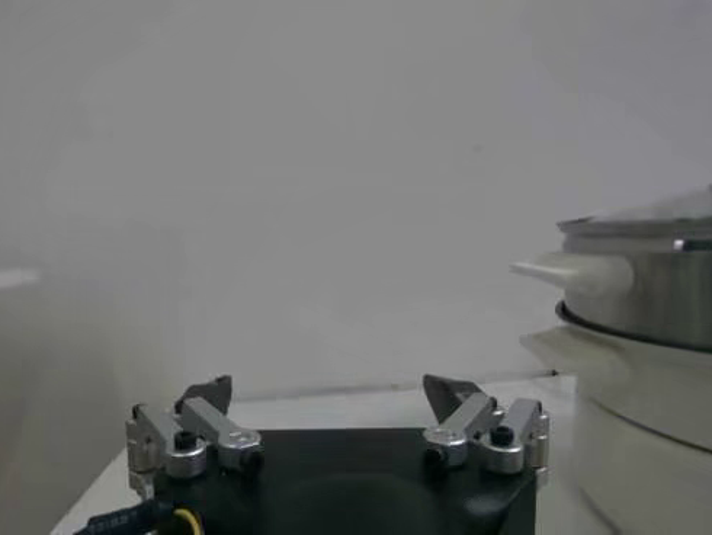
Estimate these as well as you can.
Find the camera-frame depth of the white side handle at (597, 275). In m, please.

0.294 m

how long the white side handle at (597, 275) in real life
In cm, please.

8.3 cm

